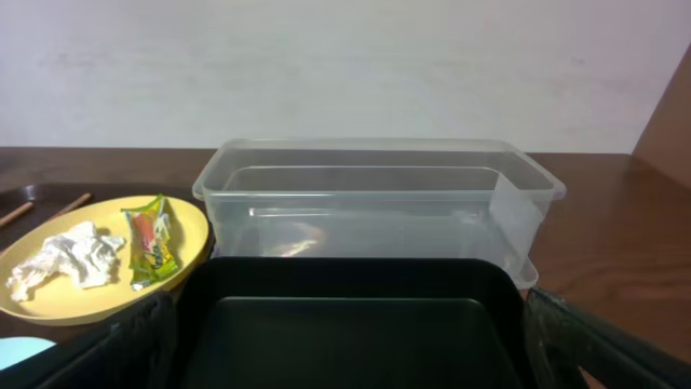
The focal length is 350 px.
What tool-frame translation puts the tip on the black tray at x=346, y=325 (centimetres)? Roughly is fine.
right by 0 centimeters, then down by 15 centimeters, then forward by 15 centimeters
